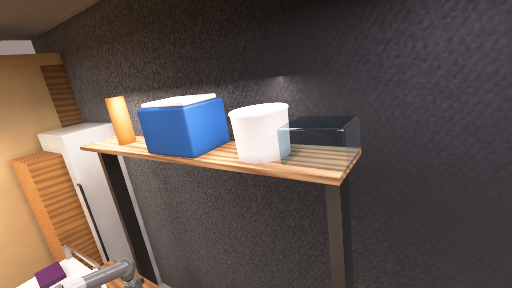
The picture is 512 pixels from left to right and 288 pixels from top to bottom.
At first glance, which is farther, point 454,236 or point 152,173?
point 152,173

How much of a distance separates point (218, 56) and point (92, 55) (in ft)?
4.288

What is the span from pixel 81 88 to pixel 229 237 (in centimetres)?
186.0

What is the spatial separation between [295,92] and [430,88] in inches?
19.87

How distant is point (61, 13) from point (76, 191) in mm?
1361

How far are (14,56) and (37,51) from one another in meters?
0.589

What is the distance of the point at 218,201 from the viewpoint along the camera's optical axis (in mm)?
1722

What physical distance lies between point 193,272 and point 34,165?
4.848ft

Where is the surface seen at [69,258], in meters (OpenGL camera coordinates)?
(-1.505, -0.924, -2.082)

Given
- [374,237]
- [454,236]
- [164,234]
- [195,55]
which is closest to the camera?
[454,236]

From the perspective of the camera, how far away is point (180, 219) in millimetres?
2069

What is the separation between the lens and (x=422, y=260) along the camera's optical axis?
42.57 inches

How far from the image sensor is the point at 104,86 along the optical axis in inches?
81.50

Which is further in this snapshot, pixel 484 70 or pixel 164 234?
pixel 164 234

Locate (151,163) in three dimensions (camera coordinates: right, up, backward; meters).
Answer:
(-0.828, -0.154, -2.044)

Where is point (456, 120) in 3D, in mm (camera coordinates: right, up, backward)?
(673, 79, -866)

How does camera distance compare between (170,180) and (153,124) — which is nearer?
(153,124)

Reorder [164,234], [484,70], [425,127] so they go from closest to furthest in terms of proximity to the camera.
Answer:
1. [484,70]
2. [425,127]
3. [164,234]

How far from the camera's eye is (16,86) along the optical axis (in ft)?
6.890

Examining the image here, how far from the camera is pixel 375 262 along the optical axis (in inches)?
47.57

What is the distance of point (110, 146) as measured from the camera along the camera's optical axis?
1.558m

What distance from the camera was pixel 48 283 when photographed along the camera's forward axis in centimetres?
179.4

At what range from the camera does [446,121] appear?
2.895ft
